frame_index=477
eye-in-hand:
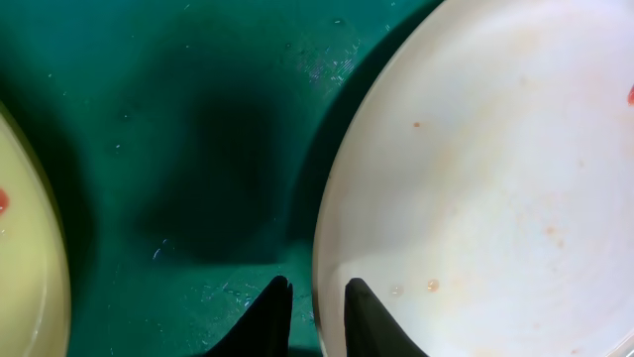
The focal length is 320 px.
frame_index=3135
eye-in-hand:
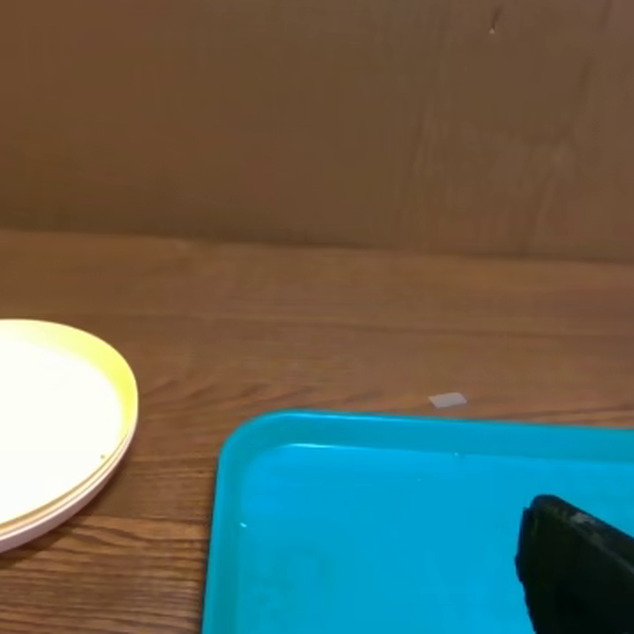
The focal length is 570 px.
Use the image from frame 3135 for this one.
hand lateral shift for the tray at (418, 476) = Right 10.1cm
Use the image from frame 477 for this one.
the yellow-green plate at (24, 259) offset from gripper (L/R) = Left 8.3cm
